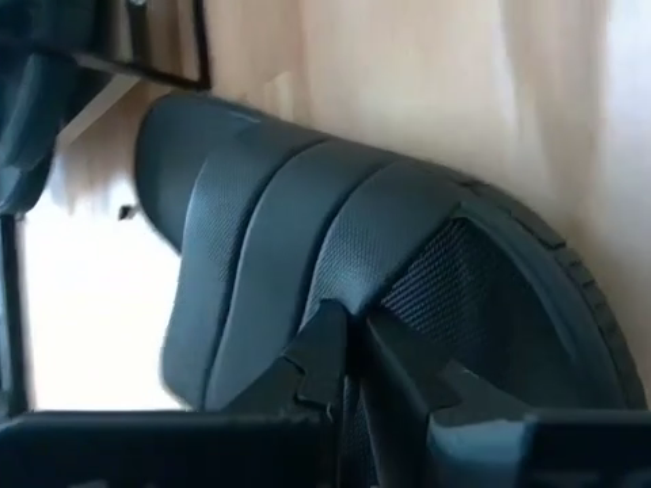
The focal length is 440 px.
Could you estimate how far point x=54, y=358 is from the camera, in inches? It's about 17.2 in away.
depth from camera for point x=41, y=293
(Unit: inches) Depth: 18.1 in.
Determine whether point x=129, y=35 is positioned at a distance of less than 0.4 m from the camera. Yes
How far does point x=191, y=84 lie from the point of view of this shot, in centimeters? I'd say 23.6 cm.
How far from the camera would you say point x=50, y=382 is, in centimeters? The camera is 44.9 cm from point x=50, y=382.
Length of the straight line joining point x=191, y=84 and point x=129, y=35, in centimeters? Just about 3.8 cm.
